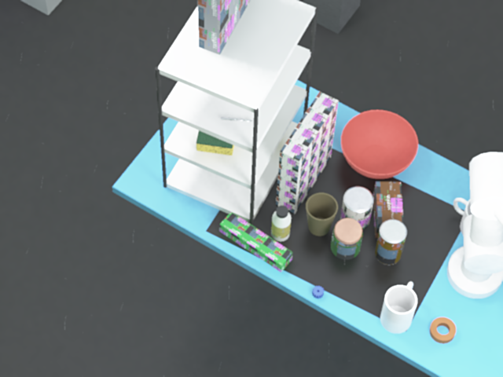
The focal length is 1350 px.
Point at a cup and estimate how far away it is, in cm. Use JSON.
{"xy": [321, 213], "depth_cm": 340.6}
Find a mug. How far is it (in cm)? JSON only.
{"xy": [398, 309], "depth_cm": 329.2}
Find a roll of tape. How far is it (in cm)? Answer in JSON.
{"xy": [447, 325], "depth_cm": 326.2}
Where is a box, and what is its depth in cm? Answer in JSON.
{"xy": [387, 203], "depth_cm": 336.7}
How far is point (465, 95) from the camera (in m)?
4.628
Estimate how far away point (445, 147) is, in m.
4.518
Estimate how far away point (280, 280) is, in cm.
333.0
